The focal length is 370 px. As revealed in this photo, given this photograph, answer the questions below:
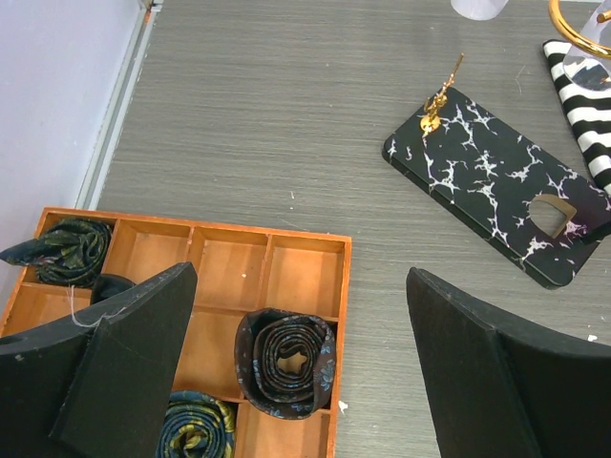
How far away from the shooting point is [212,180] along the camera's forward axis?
0.476 metres

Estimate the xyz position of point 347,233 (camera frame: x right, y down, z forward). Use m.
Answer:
(0.050, 0.003, 0.447)

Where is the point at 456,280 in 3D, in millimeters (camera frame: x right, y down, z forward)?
(172, 56, 425)

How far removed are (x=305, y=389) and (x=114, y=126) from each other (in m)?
0.465

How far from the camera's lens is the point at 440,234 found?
0.444 meters

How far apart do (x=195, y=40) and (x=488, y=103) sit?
1.426 feet

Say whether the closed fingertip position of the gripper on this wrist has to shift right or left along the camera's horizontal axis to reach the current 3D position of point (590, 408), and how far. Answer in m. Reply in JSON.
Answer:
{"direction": "right", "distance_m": 0.046}

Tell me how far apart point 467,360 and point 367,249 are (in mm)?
347

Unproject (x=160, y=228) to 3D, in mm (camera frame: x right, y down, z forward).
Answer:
(-164, -3, 423)

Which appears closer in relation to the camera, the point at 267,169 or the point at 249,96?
the point at 267,169

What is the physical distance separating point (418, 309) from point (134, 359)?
0.093 meters

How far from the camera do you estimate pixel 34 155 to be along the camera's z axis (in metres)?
0.443

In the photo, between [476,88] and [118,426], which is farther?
[476,88]

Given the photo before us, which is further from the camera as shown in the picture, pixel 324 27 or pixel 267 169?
pixel 324 27

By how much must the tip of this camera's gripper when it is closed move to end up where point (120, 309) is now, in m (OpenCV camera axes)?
(-0.045, 0.003, -0.055)

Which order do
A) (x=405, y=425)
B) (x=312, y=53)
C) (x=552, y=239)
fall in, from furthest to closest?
1. (x=312, y=53)
2. (x=552, y=239)
3. (x=405, y=425)

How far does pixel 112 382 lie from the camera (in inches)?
3.38

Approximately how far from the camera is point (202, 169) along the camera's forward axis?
482mm

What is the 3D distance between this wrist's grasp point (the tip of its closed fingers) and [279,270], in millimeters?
283

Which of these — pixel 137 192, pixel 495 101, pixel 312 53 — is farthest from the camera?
pixel 312 53

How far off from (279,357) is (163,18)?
1.763ft

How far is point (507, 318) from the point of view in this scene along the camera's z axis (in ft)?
0.305

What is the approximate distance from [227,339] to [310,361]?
98 millimetres

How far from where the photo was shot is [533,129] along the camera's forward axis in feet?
1.614

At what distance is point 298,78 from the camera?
53.0cm

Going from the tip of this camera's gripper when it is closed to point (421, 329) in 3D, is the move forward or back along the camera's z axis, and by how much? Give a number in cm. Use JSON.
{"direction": "back", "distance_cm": 1.9}

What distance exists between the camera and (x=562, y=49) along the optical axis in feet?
1.733
